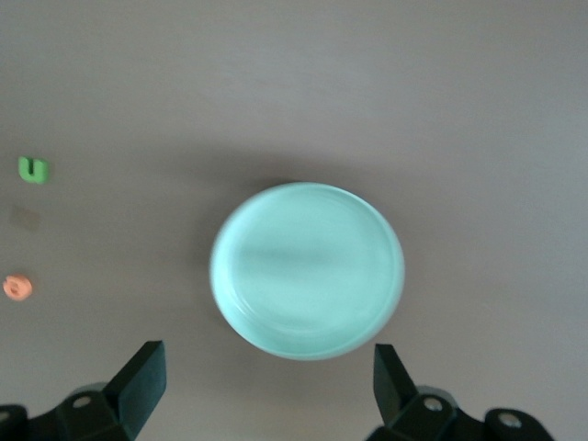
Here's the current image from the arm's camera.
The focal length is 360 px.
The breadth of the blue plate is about 20.1 cm.
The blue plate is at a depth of 39.1 cm.
